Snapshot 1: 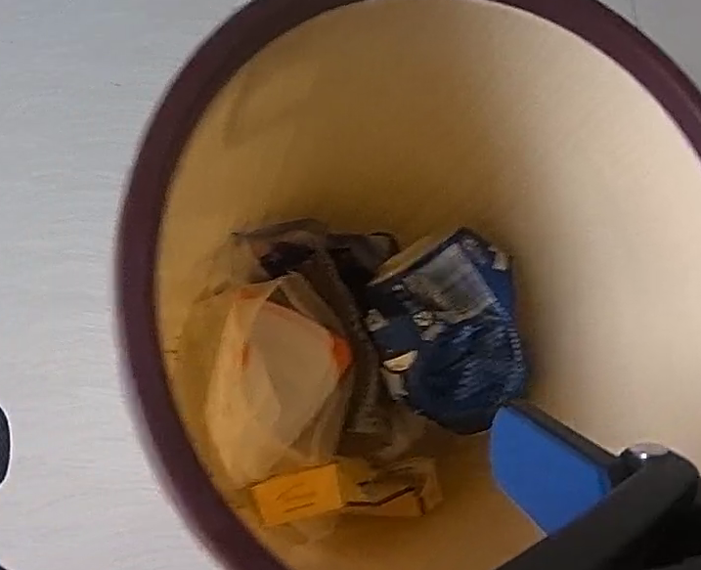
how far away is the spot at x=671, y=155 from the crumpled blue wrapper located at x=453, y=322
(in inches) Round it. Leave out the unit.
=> 6
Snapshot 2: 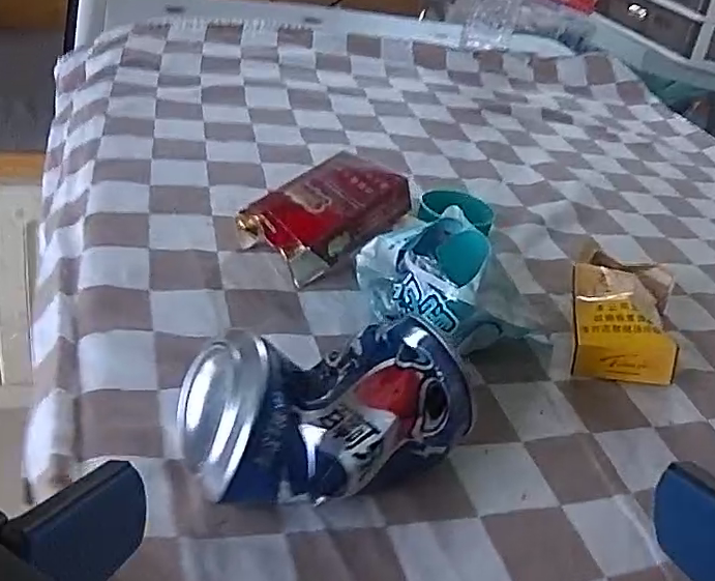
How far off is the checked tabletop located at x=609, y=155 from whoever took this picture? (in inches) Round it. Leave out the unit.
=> 27
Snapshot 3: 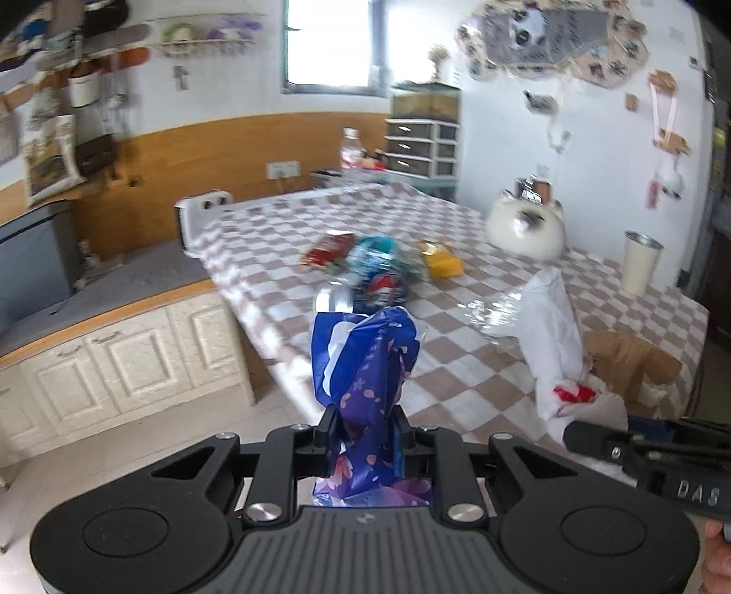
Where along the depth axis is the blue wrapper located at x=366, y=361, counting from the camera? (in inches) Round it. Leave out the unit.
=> 6
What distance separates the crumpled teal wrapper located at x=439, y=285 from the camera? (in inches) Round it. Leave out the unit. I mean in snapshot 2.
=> 13
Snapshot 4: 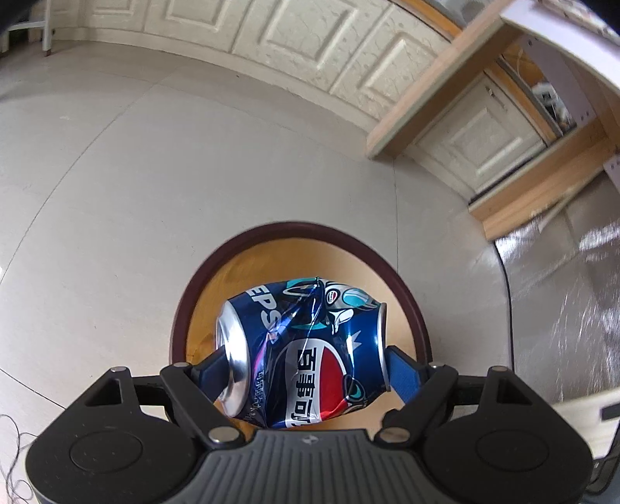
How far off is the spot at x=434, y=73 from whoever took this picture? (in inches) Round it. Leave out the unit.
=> 22
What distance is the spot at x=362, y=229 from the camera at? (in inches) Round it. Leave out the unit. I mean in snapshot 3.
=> 27
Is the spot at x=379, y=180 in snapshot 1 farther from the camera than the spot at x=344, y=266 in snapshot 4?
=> yes
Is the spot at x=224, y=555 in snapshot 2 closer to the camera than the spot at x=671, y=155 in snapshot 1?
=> yes
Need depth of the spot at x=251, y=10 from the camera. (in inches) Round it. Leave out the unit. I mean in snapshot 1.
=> 9
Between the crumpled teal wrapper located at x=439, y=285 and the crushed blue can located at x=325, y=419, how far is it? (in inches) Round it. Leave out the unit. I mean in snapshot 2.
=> 4
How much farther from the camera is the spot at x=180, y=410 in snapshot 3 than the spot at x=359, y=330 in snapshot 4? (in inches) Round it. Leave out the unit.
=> 42
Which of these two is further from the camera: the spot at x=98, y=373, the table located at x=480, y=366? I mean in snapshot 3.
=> spot at x=98, y=373
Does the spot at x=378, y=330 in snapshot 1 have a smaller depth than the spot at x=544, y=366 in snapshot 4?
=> yes
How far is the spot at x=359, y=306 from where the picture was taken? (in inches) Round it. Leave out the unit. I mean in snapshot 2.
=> 15
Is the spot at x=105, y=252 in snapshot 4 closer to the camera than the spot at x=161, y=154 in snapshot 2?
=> yes
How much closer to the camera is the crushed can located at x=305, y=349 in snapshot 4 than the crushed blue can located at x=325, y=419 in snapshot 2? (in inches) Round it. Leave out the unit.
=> 5
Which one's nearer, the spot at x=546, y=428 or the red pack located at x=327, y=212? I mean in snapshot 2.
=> spot at x=546, y=428
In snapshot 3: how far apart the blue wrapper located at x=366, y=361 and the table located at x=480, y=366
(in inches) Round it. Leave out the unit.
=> 8
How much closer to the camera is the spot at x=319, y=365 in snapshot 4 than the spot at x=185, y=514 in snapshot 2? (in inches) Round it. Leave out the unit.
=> 5
